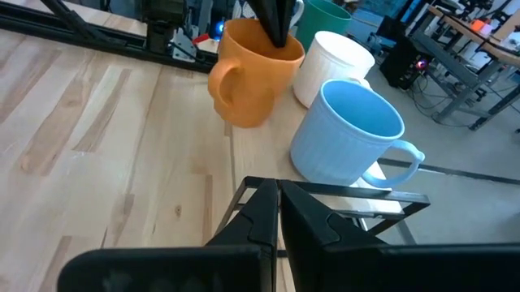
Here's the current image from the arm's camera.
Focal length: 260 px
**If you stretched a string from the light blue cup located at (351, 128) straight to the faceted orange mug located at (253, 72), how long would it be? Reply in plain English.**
~109 millimeters

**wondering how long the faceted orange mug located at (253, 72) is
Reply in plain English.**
Roughly 107 millimeters at its longest.

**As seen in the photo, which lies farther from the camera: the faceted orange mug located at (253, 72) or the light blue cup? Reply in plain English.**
That's the faceted orange mug.

